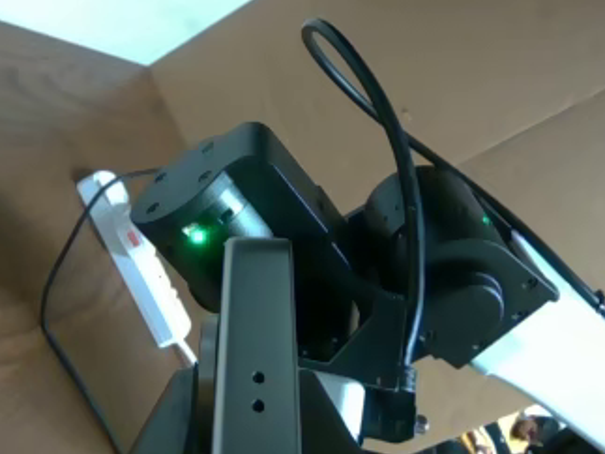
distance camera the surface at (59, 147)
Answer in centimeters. around 67.0 cm
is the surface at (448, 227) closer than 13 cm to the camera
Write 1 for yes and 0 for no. 0
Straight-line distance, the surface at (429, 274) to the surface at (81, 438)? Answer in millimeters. around 366 mm
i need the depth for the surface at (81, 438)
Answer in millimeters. around 493 mm
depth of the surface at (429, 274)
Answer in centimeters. around 25.4 cm
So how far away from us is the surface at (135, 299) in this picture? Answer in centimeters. around 67.3 cm
